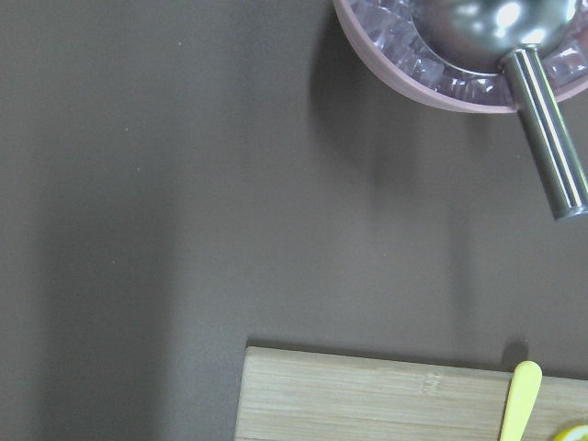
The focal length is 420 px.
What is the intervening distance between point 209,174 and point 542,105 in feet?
0.718

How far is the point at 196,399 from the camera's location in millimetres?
325

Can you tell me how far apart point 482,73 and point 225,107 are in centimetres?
17.7

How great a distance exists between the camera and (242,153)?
32.1cm

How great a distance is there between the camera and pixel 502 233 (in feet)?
1.116

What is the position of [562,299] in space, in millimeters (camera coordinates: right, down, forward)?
(219, 65, 346)

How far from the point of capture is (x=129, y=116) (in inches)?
12.33

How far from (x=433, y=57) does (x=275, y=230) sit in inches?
6.32

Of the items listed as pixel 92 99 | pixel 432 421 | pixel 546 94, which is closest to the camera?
pixel 546 94

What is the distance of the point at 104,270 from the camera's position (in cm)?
31.6

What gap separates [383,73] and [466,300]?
0.629 ft

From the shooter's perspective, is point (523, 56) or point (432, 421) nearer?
point (523, 56)

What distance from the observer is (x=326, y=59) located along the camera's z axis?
12.73 inches

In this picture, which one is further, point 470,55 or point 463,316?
point 463,316

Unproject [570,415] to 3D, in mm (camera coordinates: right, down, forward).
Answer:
(225, 161, 345)

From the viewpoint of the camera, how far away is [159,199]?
317 millimetres

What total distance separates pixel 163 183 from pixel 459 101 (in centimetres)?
21.0

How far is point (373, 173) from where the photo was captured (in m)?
0.330

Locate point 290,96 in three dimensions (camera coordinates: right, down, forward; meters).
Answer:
(-0.003, -0.093, 0.322)

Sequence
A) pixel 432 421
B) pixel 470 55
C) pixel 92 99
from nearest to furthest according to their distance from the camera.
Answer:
1. pixel 470 55
2. pixel 92 99
3. pixel 432 421

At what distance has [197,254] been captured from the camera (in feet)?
1.054

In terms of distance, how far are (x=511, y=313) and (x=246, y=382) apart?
8.57 inches

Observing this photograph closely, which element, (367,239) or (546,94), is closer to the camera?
(546,94)
